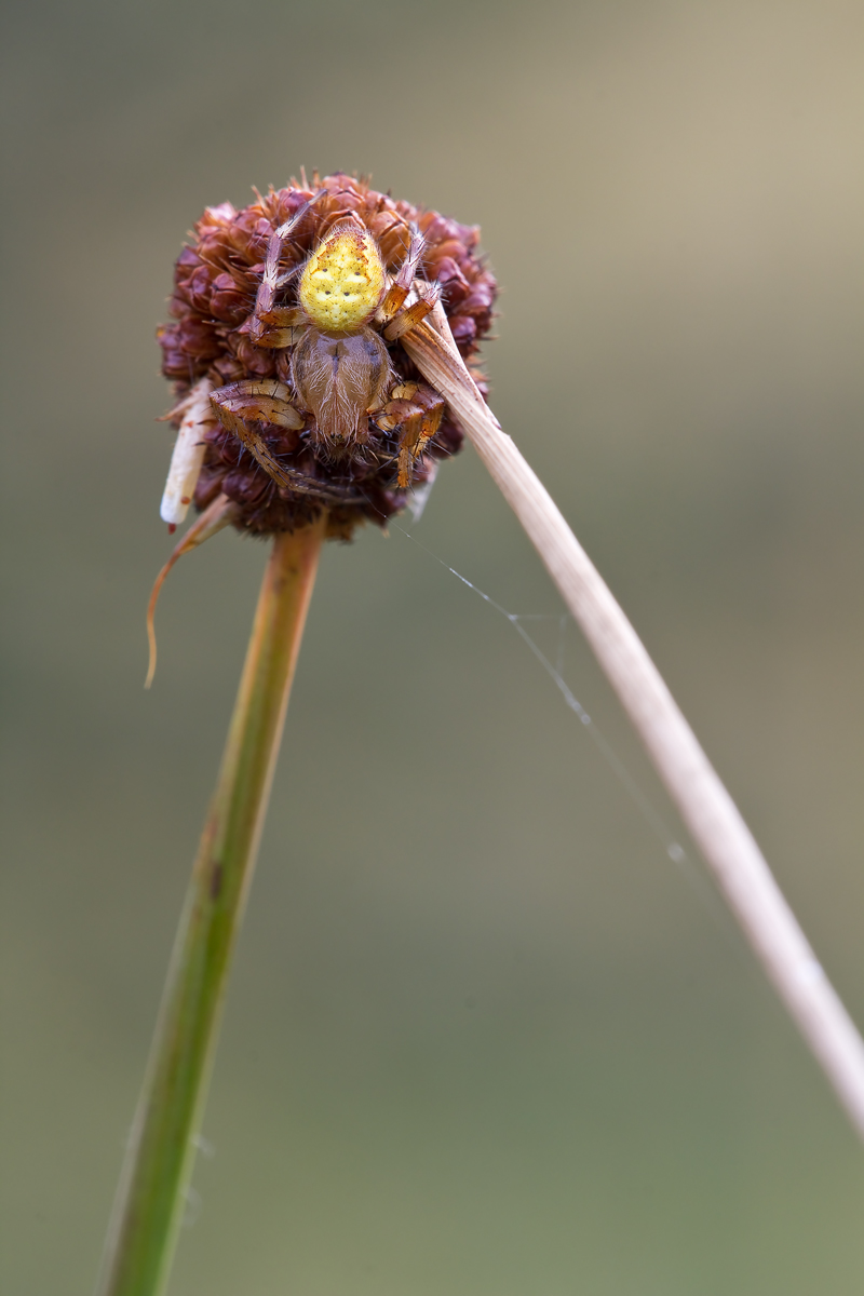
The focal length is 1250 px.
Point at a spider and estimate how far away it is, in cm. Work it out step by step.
Pixel: (335, 354)
Opposite edges: (316, 488), (355, 214)
Size in the image = √((355 − 316)² + (488 − 214)²) = 277 px
True size ≈ 1.1 cm
Depth = focal length × true size ÷ size in the image = 1250 × 1.1 ÷ 277 = 5.0 cm
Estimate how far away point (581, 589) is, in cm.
3.6
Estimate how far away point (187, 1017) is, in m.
0.049
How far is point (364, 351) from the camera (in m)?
0.049
